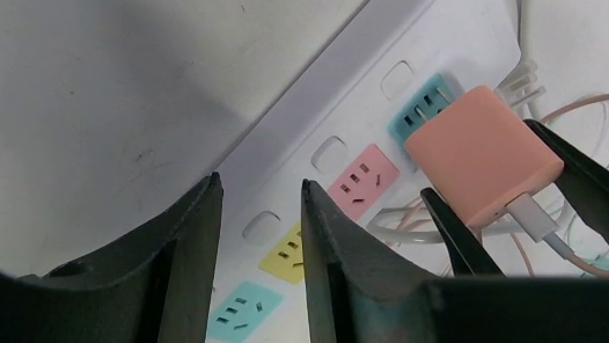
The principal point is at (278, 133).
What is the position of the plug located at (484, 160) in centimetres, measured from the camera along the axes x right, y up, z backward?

7.7, -1.0, -16.9

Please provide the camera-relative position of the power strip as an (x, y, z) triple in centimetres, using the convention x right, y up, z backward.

6.3, 3.9, -18.4

